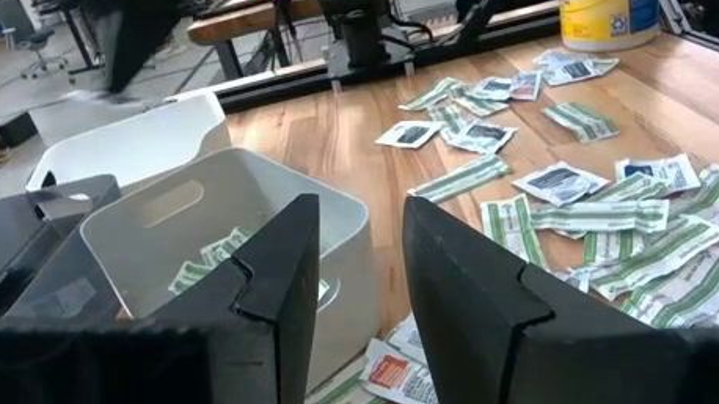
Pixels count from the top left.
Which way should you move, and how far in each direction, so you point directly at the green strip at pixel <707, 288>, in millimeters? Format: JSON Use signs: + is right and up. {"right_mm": 204, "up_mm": -118}
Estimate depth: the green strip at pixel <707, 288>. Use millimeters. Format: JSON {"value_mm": 281}
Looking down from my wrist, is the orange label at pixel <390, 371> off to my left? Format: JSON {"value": false}
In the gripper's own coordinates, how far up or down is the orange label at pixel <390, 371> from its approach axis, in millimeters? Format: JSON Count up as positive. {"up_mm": -167}
